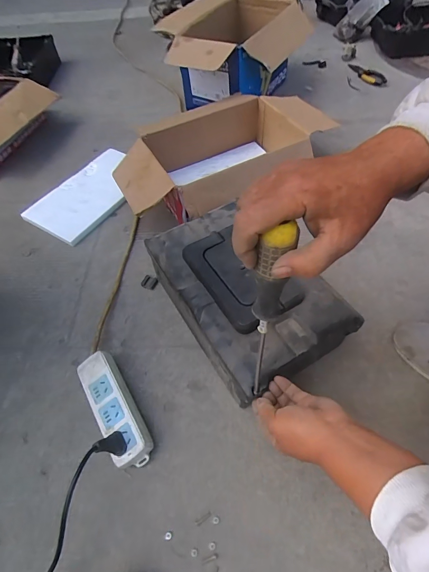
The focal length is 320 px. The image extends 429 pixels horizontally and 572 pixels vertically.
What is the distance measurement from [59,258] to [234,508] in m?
0.580

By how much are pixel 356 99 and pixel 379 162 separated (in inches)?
38.99

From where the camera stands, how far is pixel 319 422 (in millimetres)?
327

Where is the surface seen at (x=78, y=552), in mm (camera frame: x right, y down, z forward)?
(-175, 342, 410)

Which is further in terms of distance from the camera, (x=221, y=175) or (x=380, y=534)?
(x=221, y=175)

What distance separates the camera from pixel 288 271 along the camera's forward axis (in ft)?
0.774

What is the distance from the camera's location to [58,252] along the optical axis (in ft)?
2.332

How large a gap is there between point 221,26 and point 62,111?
58.8 centimetres

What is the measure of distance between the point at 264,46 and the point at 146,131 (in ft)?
1.262

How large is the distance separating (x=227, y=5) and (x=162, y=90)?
0.310 meters

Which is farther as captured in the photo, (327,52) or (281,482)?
(327,52)

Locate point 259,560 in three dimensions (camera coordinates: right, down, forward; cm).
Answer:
(5.6, 34.0, 39.6)

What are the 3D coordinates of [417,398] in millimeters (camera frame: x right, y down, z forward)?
(313, 173, 492)

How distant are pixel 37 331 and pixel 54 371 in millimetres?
97

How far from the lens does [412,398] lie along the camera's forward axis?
0.493 meters

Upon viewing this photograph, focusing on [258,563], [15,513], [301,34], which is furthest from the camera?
[301,34]

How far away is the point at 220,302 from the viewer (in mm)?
474

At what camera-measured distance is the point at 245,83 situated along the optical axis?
911 mm

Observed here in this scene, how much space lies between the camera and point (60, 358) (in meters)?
0.565

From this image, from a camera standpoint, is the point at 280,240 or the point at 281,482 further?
the point at 281,482

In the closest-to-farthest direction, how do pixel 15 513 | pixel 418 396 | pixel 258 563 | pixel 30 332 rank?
pixel 258 563, pixel 15 513, pixel 418 396, pixel 30 332

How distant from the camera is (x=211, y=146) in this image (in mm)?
827

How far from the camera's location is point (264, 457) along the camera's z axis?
1.495ft
